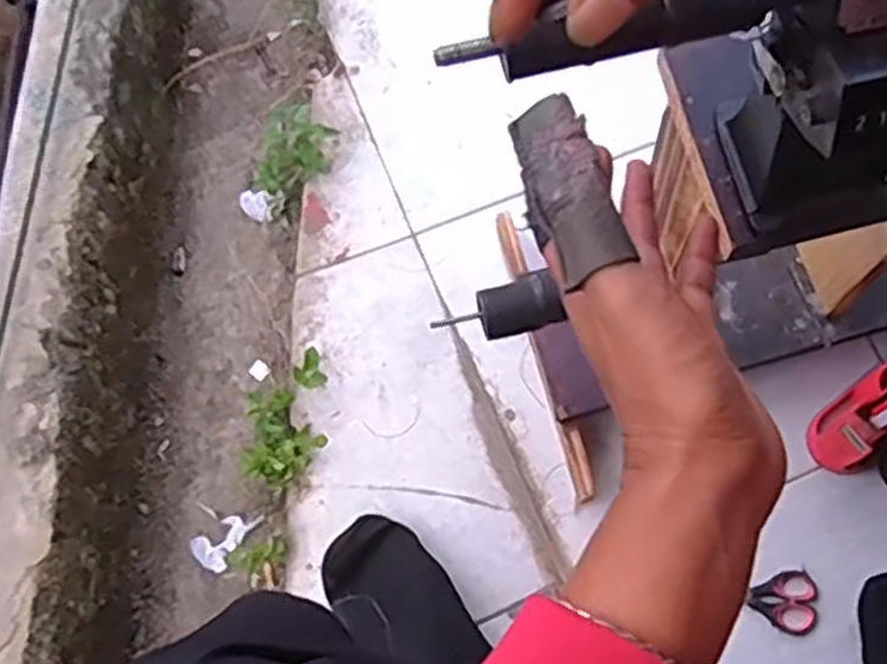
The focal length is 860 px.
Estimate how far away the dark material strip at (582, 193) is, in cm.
32.1
